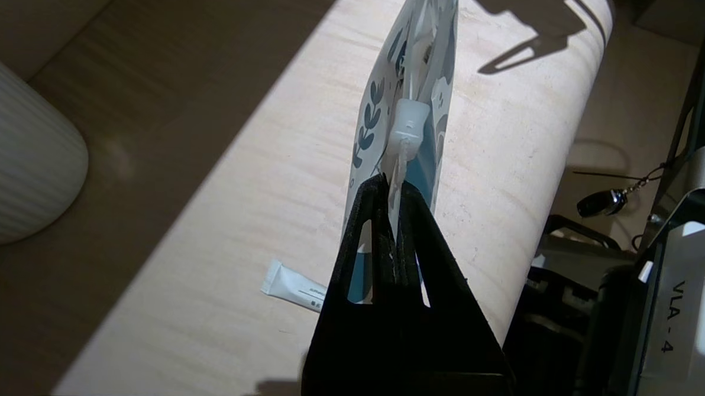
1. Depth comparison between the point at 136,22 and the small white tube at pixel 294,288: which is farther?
The point at 136,22
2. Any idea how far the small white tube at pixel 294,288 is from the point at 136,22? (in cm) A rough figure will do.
23 centimetres
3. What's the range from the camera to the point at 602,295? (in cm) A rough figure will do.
44 centimetres
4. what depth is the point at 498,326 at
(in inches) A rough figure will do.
9 inches
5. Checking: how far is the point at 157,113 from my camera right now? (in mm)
259 millimetres
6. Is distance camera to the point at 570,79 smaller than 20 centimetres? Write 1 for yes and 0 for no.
0
